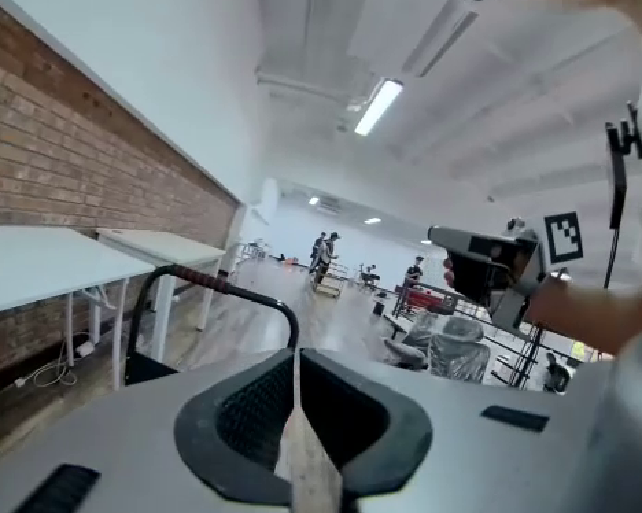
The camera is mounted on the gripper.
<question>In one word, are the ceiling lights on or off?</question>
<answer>On</answer>
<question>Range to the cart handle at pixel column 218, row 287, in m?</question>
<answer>Looks like 0.54 meters.</answer>
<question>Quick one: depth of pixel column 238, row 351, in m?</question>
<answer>The camera is 1.54 meters from pixel column 238, row 351.</answer>
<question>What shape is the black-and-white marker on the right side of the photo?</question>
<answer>The marker is square.</answer>
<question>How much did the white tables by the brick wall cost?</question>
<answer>Can't tell from the photo.</answer>
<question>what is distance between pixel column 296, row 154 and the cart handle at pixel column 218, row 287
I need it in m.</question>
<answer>~3.72 meters</answer>
